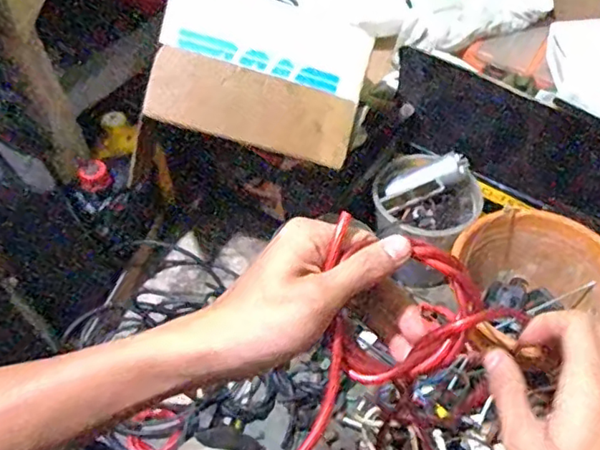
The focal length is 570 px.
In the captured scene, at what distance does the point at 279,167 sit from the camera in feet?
2.942

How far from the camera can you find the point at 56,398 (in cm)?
30.1

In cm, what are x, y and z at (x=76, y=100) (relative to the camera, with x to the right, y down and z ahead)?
(-34.3, -19.3, 93.1)

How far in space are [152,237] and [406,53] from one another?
47.9cm

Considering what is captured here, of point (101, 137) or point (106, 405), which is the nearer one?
point (106, 405)

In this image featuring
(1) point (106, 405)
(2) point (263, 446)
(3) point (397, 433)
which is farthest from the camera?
(2) point (263, 446)

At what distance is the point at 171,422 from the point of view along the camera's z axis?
0.832 m

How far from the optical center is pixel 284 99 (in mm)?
773

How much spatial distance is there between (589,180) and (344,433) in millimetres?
547

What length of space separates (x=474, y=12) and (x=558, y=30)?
0.471ft

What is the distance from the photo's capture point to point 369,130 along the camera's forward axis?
0.937 metres

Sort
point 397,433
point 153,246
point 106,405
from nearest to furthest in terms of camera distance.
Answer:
1. point 106,405
2. point 397,433
3. point 153,246

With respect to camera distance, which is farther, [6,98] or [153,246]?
[153,246]

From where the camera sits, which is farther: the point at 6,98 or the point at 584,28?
the point at 584,28

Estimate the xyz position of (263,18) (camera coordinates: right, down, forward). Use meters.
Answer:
(-0.044, -0.272, 0.760)

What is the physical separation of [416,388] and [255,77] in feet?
1.535

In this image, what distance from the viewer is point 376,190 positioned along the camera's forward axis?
917 mm

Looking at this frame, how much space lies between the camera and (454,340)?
0.316 metres

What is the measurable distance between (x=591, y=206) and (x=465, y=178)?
0.683 ft

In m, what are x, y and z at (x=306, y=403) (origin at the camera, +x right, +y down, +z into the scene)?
(0.012, 0.262, 0.834)

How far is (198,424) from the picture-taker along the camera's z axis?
810 mm

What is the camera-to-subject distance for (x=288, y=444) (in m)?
0.822

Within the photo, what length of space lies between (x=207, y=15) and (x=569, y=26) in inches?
22.69
